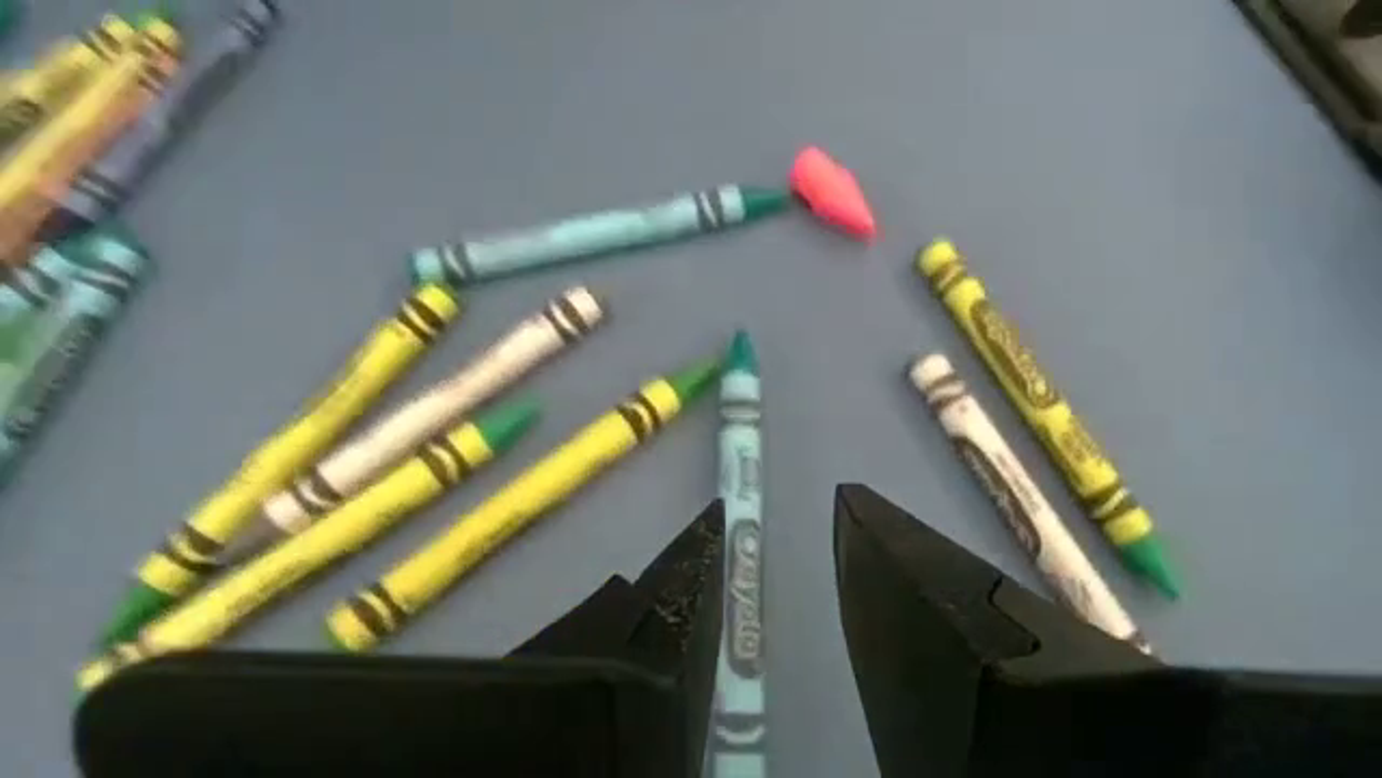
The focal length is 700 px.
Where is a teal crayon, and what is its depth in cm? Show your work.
Location: (458, 262)
Opposite edges: (411, 274), (789, 194)
Apparent size = √((789 − 411)² + (274 − 194)²) = 386 px
Physical size ≈ 9.2 cm
Distance = focal length × physical size ÷ apparent size = 700 × 9.2 ÷ 386 = 16.7 cm
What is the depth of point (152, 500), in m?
0.138
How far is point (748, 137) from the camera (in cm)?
18.6
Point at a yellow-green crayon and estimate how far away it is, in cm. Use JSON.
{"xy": [175, 569], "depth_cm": 12.6}
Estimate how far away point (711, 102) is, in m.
0.191
